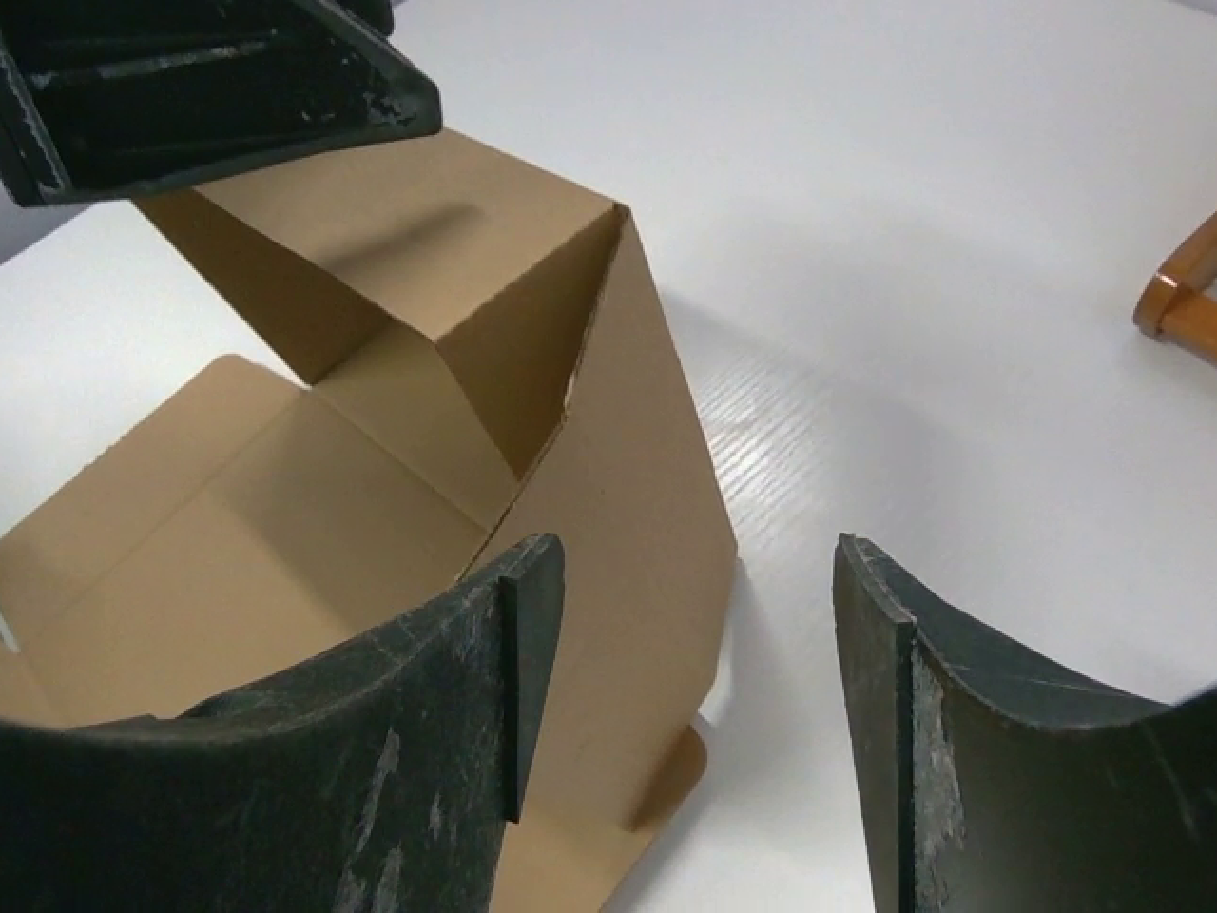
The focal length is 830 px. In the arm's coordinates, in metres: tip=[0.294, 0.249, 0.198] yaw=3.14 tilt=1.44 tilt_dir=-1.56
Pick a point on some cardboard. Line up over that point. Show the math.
Cardboard: at (430, 271)
Spot straight below the gripper: (796, 771)
Offset right in the image ≈ -0.066 m
Offset up in the image ≈ 0.079 m
Image right, in the arm's axes = (cos(yaw), sin(yaw)) = (cos(3.14), sin(3.14)) = (-1.000, 0.002)
Image up, in the arm's axes = (-sin(yaw), cos(yaw)) = (-0.002, -1.000)
Move = offset right · image right + offset up · image up = -0.066 · (-1.000, 0.002) + 0.079 · (-0.002, -1.000) = (0.066, -0.079) m
Target = tip + move = (0.294, 0.249) + (0.066, -0.079) = (0.360, 0.170) m
Length of the move = √(0.066² + (-0.079)²) = 0.103 m
Lined up already (within 0.02 m)? 0.103 ≥ 0.02, so no
